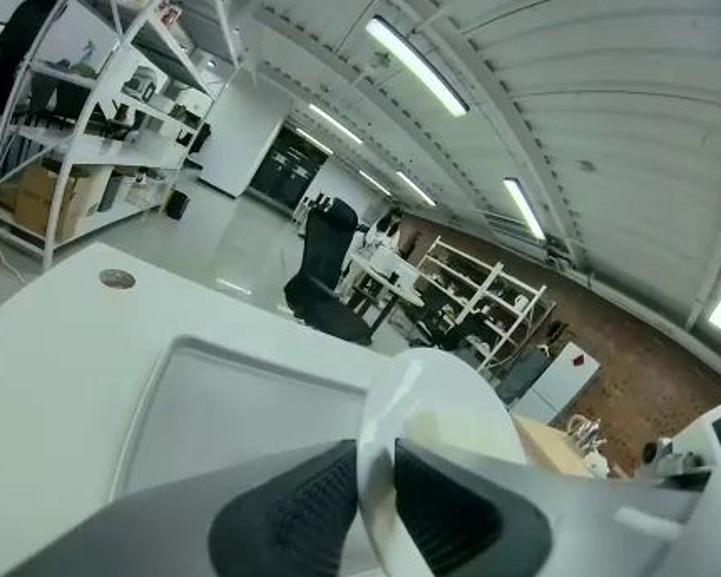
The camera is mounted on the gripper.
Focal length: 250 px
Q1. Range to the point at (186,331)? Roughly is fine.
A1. 29 centimetres

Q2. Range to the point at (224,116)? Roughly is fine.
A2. 436 centimetres

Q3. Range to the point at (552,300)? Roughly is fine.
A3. 332 centimetres

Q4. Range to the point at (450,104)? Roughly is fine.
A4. 193 centimetres

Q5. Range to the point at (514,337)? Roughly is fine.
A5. 342 centimetres

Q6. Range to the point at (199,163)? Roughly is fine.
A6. 453 centimetres

